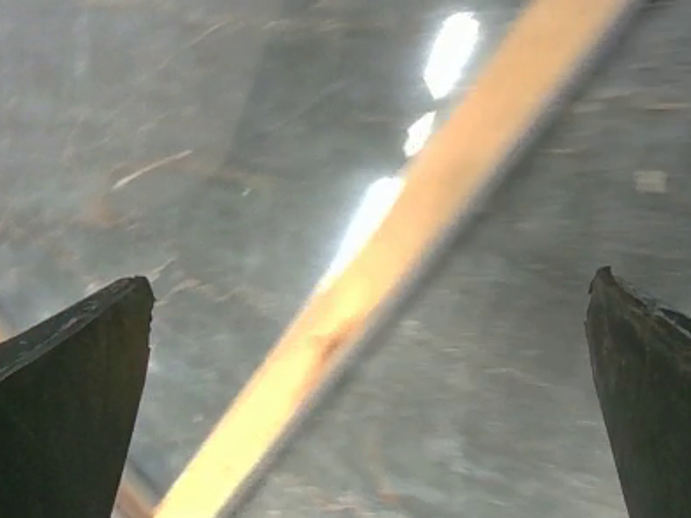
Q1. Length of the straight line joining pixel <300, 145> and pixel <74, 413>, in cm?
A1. 12.8

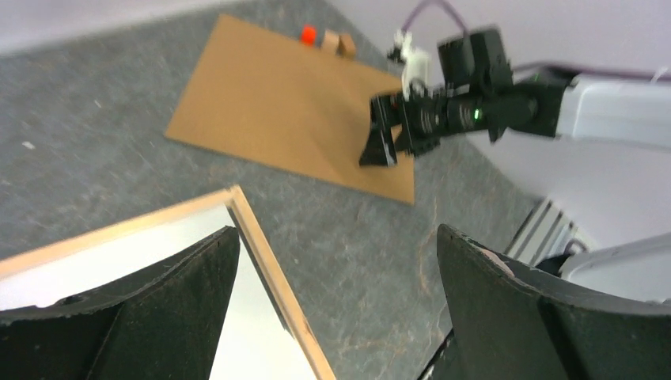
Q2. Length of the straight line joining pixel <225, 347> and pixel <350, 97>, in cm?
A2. 47.4

